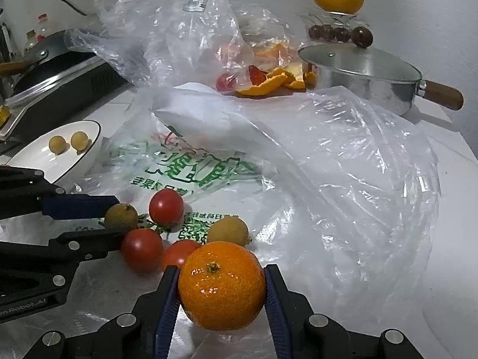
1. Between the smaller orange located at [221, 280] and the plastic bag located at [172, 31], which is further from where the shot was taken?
plastic bag
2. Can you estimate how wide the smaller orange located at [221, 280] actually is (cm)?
3.6
